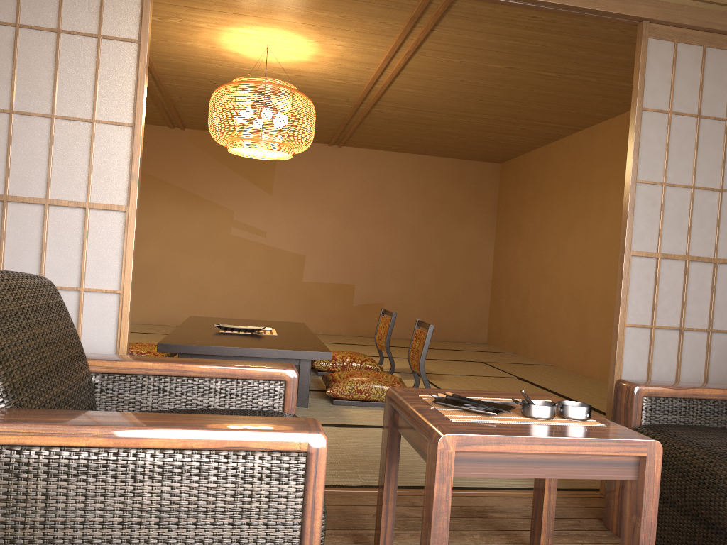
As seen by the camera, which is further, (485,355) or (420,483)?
(485,355)

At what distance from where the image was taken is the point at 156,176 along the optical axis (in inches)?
311

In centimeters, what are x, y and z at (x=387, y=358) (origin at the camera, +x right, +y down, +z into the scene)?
(24, 75, 637)

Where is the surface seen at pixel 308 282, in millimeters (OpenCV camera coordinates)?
(-723, -30, 8273)

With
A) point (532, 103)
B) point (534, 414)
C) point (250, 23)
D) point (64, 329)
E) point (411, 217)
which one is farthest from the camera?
point (411, 217)

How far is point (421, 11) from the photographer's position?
3.90 m

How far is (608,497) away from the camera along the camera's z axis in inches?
87.4

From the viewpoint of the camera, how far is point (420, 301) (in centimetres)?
855

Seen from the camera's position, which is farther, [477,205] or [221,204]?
[477,205]

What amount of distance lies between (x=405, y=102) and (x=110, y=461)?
5.38 meters

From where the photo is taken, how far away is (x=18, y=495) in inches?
42.8

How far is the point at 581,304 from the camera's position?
20.7 feet

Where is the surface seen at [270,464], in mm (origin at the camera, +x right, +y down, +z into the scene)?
(-171, 332, 1164)

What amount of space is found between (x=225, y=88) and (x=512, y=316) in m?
4.87

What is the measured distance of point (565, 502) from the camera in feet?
8.08

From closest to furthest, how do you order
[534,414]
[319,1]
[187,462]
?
[187,462] → [534,414] → [319,1]

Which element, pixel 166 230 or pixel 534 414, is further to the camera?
pixel 166 230

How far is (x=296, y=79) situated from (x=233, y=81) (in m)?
1.21

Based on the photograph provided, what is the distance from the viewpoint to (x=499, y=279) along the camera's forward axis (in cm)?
845

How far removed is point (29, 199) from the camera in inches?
85.0

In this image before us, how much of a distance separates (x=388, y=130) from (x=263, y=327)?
138 inches

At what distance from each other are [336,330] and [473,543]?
639 centimetres

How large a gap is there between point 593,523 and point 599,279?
414 centimetres
